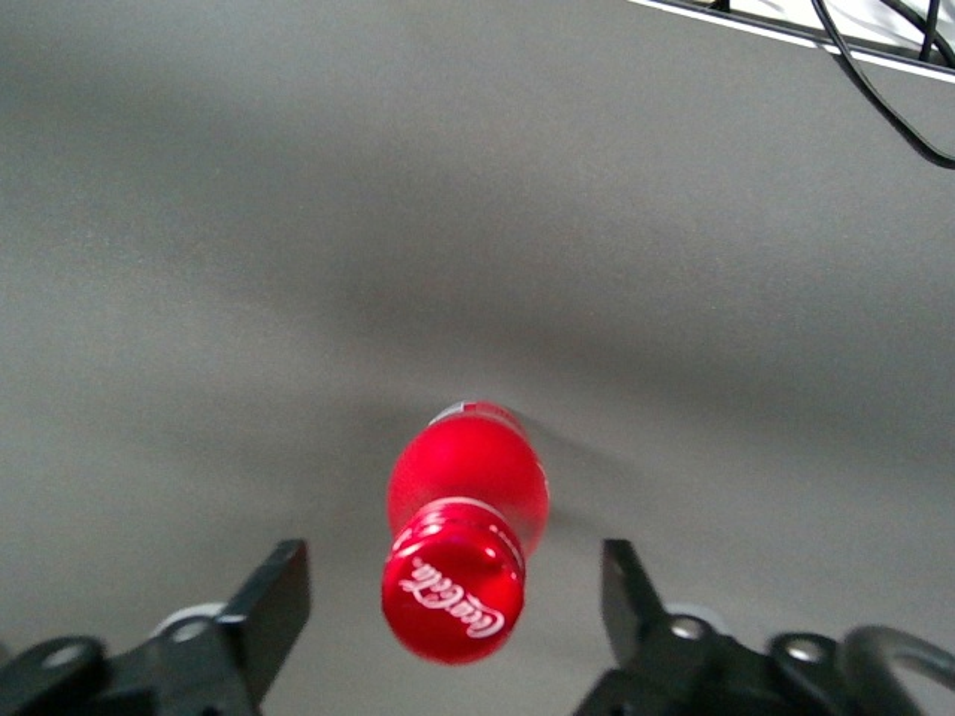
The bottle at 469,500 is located 4 cm from the end effector's fingertips.
